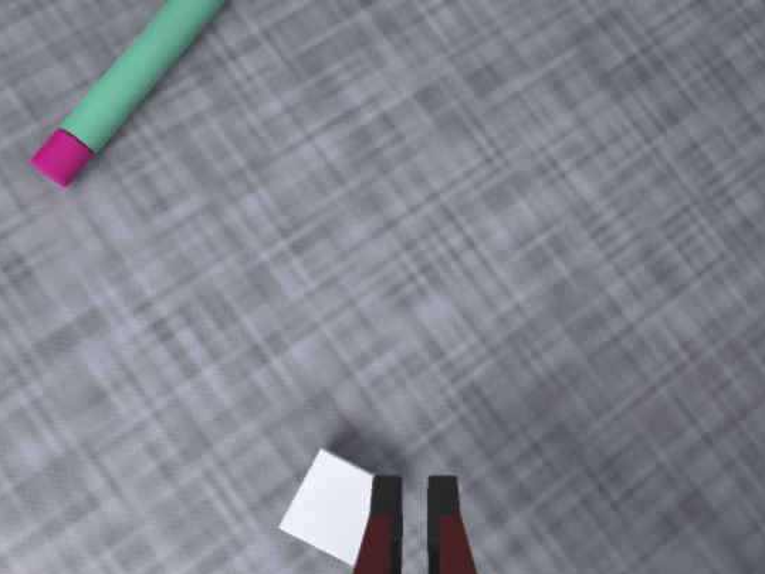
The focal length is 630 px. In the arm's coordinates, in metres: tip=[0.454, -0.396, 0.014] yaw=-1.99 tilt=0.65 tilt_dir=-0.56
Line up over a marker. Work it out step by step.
Marker: at (122, 88)
Going straight down, the gripper lands at: (399, 491)
Offset right in the picture ≈ -0.090 m
Offset up in the picture ≈ 0.125 m
Picture right, in the arm's axes = (cos(yaw), sin(yaw)) = (cos(-1.99), sin(-1.99)) = (-0.407, -0.913)
Picture up, in the arm's axes = (-sin(yaw), cos(yaw)) = (0.913, -0.407)
Move = offset right * picture right + offset up * picture up = -0.090 * (-0.407, -0.913) + 0.125 * (0.913, -0.407) = (0.151, 0.031) m
New position = tip + move = (0.454, -0.396) + (0.151, 0.031) = (0.605, -0.365) m
Distance to move = sqrt(0.151^2 + 0.031^2) = 0.154 m
Already lined up (within 0.02 m)? 0.154 >= 0.02, so no
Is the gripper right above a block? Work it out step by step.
Block: at (331, 506)
Going straight down, the gripper lands at: (399, 491)
Offset right in the picture ≈ -0.021 m
Offset up in the picture ≈ -0.003 m
Picture right, in the arm's axes = (cos(yaw), sin(yaw)) = (cos(-1.99), sin(-1.99)) = (-0.407, -0.913)
Picture up, in the arm's axes = (-sin(yaw), cos(yaw)) = (0.913, -0.407)
Move = offset right * picture right + offset up * picture up = -0.021 * (-0.407, -0.913) + (-0.003) * (0.913, -0.407) = (0.006, 0.020) m
New position = tip + move = (0.454, -0.396) + (0.006, 0.020) = (0.460, -0.376) m
Distance to move = sqrt(0.006^2 + 0.020^2) = 0.021 m
Lined up (within 0.02 m)? 0.021 >= 0.02, so no
